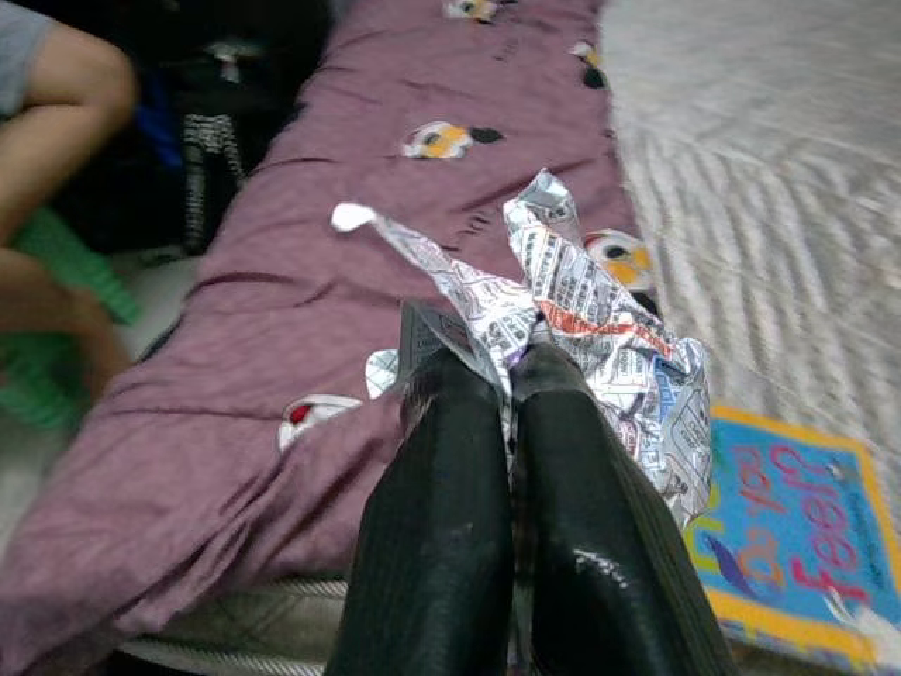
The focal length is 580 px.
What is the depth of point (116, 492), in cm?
42.5
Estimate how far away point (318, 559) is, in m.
0.366
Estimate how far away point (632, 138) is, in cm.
76.0
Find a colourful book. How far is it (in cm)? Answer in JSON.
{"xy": [793, 548], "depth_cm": 35.7}
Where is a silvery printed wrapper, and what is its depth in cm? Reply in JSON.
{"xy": [645, 379], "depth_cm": 11.7}
